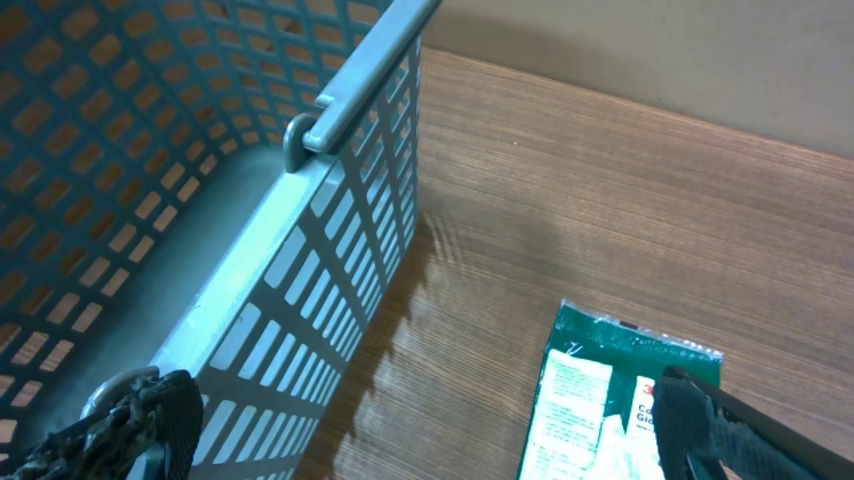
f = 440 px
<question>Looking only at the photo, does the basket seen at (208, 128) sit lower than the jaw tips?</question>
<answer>no</answer>
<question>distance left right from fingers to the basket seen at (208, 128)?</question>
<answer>left by 22.4 centimetres</answer>
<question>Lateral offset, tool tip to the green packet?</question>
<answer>right by 14.8 centimetres</answer>
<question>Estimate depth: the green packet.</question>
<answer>about 36.0 centimetres</answer>
